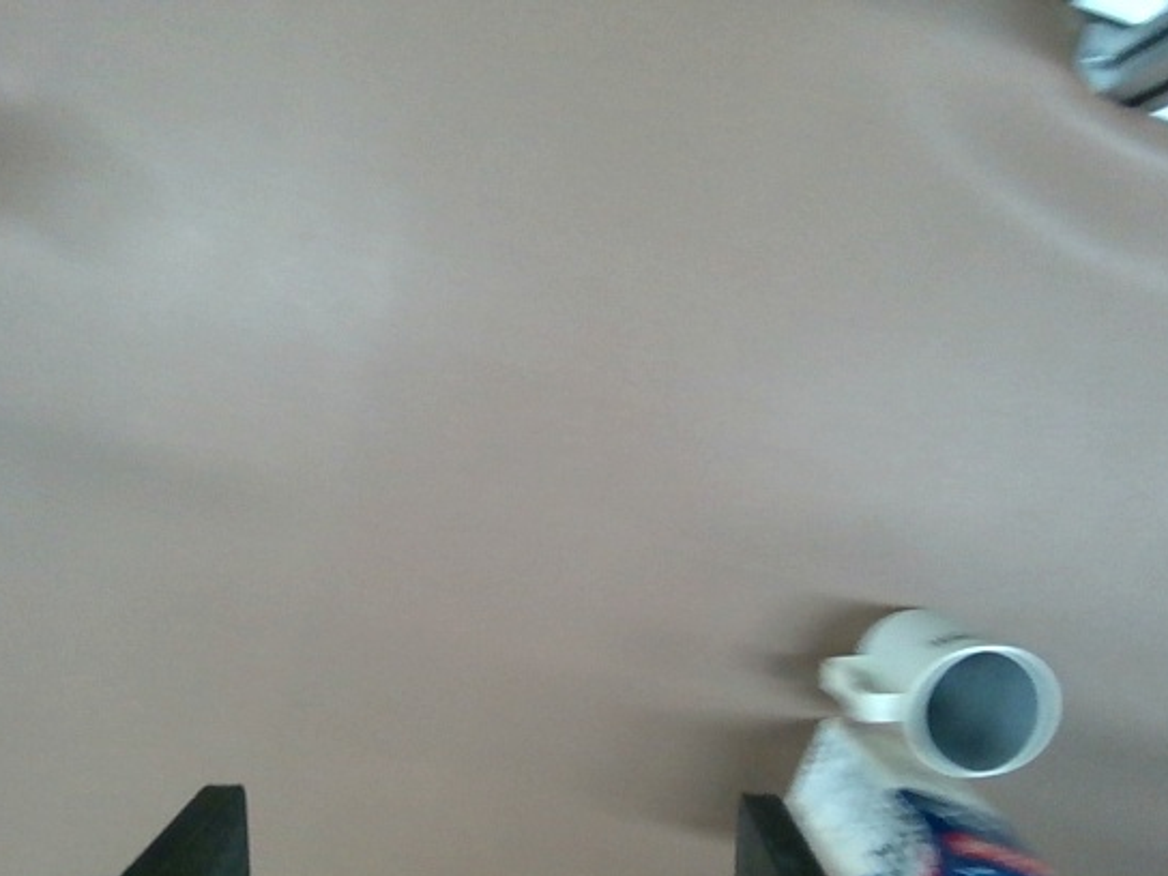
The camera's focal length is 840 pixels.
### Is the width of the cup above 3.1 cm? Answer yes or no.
yes

